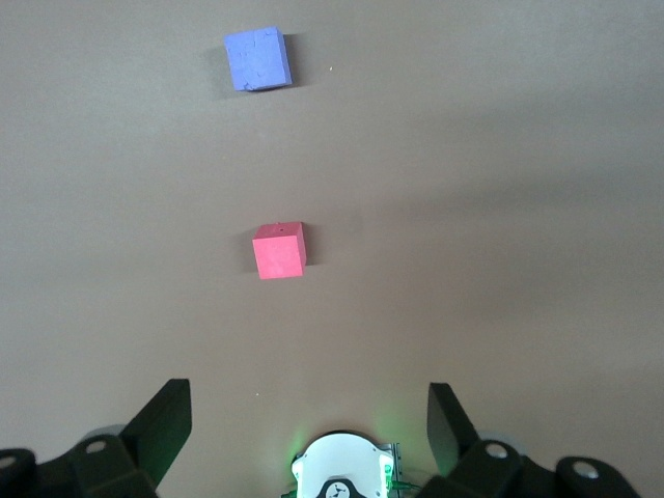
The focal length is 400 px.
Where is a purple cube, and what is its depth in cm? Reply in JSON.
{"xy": [257, 59], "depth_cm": 45.2}
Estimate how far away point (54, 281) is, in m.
0.624
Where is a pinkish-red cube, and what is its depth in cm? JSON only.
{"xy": [280, 251], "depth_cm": 53.6}
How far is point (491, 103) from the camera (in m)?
0.518
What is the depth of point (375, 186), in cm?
56.1
